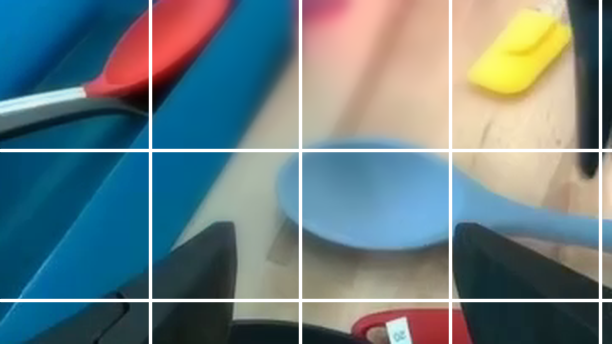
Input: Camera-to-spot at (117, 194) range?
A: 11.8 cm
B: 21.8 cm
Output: B
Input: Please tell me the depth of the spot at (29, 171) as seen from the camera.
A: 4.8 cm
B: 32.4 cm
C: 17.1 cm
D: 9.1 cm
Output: B
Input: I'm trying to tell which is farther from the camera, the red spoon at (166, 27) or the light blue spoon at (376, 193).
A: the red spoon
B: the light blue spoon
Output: A
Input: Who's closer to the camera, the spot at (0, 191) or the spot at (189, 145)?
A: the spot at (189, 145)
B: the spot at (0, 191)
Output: A
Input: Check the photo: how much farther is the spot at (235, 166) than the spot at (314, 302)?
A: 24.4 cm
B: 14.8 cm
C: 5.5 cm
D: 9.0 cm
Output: C
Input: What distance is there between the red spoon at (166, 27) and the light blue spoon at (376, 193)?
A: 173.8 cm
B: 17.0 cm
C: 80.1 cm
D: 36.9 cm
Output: B
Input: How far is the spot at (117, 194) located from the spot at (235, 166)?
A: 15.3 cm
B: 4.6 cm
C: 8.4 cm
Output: C
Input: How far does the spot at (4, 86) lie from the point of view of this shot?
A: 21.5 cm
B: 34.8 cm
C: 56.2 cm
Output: B
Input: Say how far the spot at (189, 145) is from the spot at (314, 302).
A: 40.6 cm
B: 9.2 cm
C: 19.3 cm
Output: B
